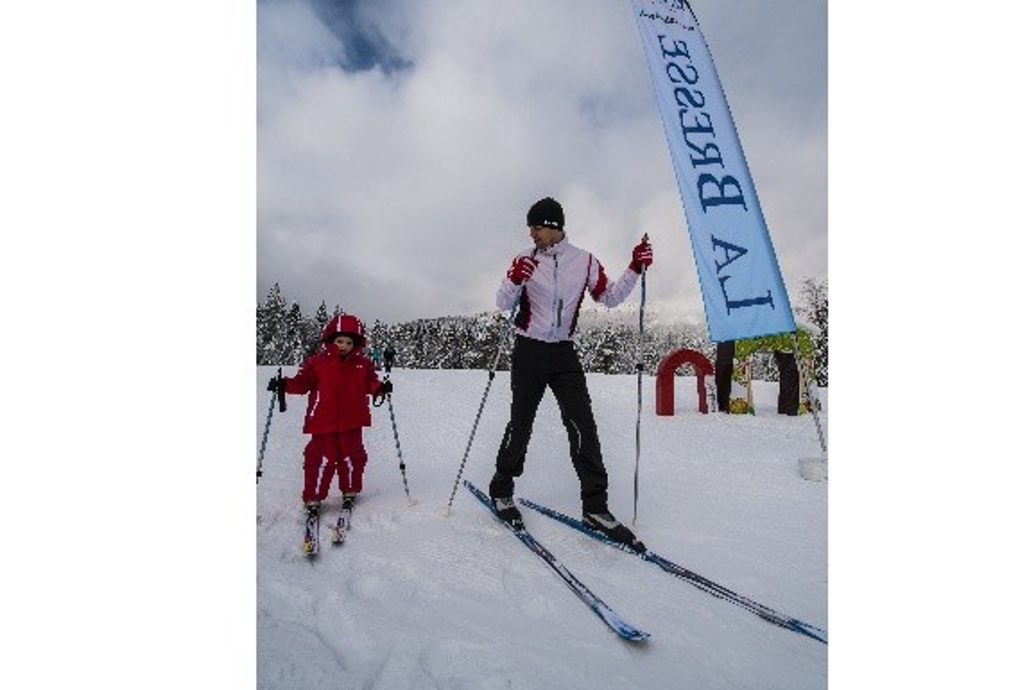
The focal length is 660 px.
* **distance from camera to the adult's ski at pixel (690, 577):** 2.94 m.
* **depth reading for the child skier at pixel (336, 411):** 4.11 m.
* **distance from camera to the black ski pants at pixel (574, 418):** 3.78 m.
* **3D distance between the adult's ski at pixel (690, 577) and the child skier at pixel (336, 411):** 2.38 m.
